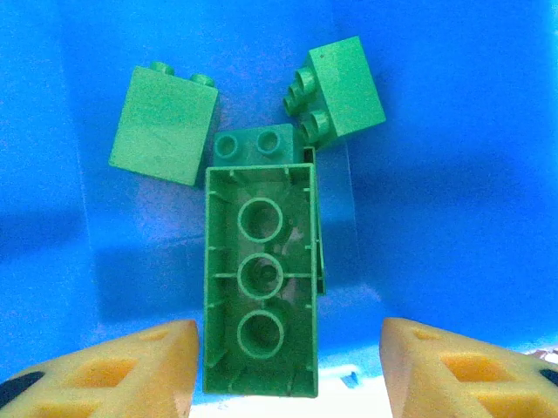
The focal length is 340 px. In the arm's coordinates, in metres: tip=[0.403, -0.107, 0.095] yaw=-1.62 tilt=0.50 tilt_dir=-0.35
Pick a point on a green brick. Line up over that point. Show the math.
Green brick: at (260, 340)
Where the gripper would land: (285, 332)
Error right in the picture ≈ -0.008 m
Error up in the picture ≈ -0.002 m
Picture right, in the arm's axes = (cos(yaw), sin(yaw)) = (cos(-1.62), sin(-1.62)) = (-0.049, -0.999)
Picture up, in the arm's axes = (-sin(yaw), cos(yaw)) = (0.999, -0.049)
Move = error right × picture right + error up × picture up = -0.008 × (-0.049, -0.999) + (-0.002) × (0.999, -0.049) = (-0.002, 0.008) m
New position = tip + move = (0.403, -0.107) + (-0.002, 0.008) = (0.401, -0.099) m
Distance to move = √((-0.002)² + 0.008²) = 0.008 m
Lined up to begin with (within 0.02 m)? 0.008 < 0.02, so yes
